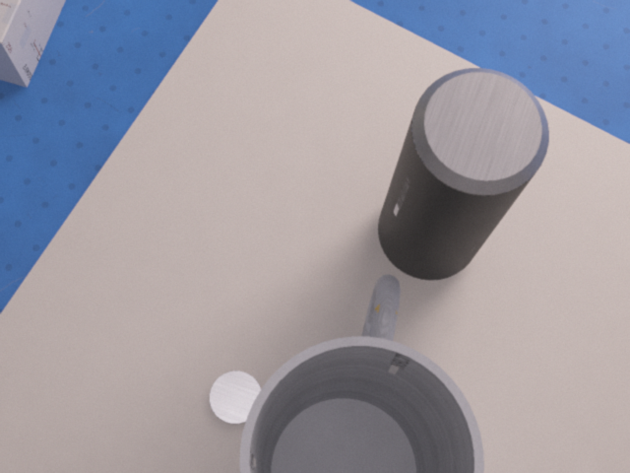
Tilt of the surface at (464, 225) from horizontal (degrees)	90 deg
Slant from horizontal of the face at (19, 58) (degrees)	90 deg
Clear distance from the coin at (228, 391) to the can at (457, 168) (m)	0.090 m
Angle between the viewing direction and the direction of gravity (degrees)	18 deg
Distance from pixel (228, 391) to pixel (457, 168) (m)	0.172 m
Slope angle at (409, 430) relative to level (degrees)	84 deg
